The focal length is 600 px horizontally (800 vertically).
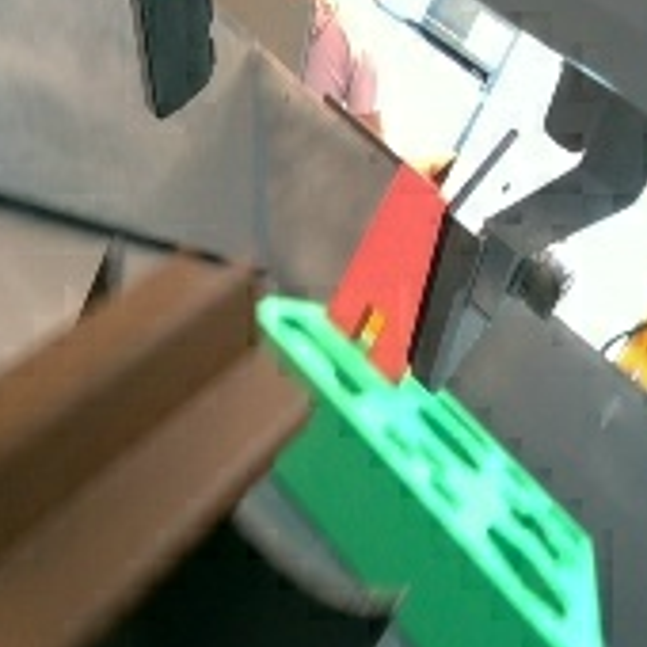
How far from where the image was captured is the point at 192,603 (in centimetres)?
16.8

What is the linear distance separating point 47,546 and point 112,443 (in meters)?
0.02

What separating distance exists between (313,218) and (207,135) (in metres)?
0.14

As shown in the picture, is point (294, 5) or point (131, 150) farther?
point (294, 5)

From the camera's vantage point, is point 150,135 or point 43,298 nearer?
point 43,298

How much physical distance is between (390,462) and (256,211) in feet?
1.22

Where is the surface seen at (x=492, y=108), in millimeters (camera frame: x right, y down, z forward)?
(684, -658, 2479)

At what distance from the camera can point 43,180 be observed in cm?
36.7

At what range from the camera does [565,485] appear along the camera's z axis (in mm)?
535

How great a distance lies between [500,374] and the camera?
1.844 feet

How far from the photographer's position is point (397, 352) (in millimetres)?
419

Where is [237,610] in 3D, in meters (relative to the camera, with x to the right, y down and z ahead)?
(-0.024, 0.059, 0.162)

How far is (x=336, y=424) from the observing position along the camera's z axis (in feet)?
1.05

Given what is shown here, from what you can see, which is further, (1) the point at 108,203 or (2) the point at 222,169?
(2) the point at 222,169

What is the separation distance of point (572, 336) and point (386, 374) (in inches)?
8.73

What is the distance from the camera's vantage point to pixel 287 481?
1.084ft

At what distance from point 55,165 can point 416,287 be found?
252 millimetres

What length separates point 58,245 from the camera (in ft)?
1.18

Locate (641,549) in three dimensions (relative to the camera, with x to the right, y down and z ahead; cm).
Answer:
(25.8, 13.9, 50.9)

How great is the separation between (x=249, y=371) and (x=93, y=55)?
36.0 centimetres

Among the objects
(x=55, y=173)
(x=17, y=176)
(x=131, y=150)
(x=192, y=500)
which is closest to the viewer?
(x=192, y=500)

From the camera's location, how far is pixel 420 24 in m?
2.74

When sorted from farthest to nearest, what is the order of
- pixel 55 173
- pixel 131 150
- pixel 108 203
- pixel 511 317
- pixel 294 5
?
pixel 294 5
pixel 511 317
pixel 131 150
pixel 108 203
pixel 55 173
